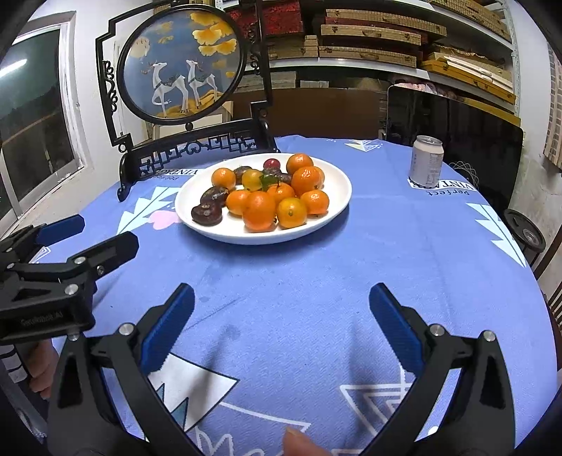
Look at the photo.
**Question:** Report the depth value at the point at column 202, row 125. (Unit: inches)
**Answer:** Estimated at 46 in.

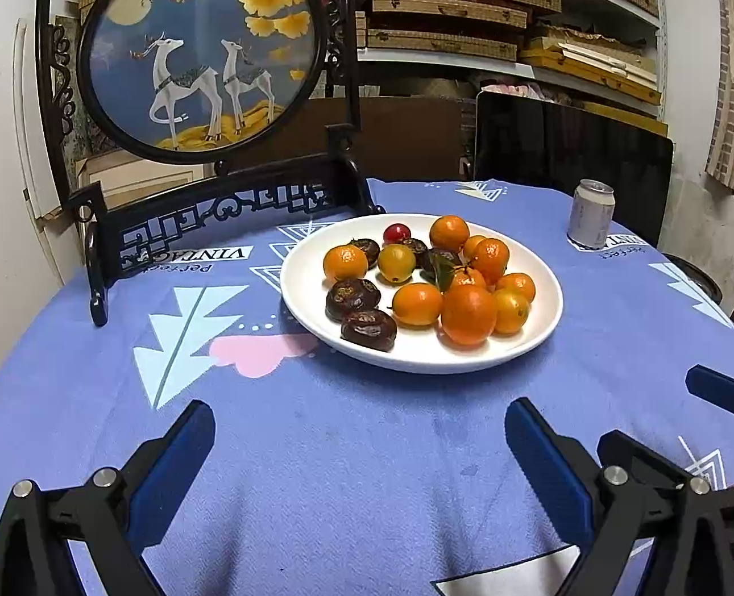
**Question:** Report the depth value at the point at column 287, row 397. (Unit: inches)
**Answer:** Estimated at 9 in.

